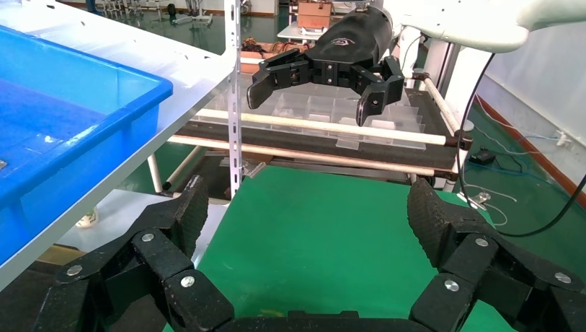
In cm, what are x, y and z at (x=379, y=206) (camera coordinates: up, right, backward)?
(-9.3, 19.9, -72.2)

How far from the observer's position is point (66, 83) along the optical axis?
1.326 feet

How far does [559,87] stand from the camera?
101.82 inches

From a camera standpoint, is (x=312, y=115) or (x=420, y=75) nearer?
(x=312, y=115)

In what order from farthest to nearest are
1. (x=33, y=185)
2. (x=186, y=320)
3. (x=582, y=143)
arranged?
(x=582, y=143) → (x=33, y=185) → (x=186, y=320)

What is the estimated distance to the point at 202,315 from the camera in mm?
76

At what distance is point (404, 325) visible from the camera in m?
0.072

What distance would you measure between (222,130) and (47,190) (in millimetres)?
832

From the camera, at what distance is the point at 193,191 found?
0.137 meters

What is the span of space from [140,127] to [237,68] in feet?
1.119

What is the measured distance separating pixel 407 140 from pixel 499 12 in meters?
0.502

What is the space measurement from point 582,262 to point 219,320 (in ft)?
8.182

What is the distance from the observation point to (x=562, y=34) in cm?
264.7

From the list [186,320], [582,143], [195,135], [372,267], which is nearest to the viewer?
[186,320]

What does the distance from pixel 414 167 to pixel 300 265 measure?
1.918ft

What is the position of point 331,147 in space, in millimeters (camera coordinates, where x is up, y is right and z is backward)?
(59, 126, -1016)

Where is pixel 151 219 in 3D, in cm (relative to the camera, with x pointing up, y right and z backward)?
(-2.0, -5.3, -11.7)

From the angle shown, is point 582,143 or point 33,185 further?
point 582,143

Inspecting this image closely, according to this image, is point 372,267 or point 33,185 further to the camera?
point 372,267

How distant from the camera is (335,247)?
607 mm

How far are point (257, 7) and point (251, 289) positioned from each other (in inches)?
212.51

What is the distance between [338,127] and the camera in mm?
988

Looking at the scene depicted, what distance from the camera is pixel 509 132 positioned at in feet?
10.137
